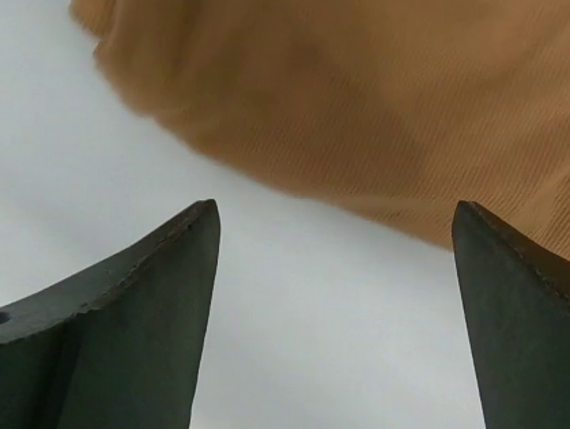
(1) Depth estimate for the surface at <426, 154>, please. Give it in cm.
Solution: About 19.7 cm
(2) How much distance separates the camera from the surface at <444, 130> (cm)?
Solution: About 19.4 cm
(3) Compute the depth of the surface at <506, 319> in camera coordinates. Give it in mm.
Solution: About 107 mm
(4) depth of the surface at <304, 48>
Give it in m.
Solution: About 0.194 m
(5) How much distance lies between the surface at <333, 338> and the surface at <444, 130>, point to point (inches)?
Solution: About 4.5 in
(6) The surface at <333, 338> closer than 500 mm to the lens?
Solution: Yes
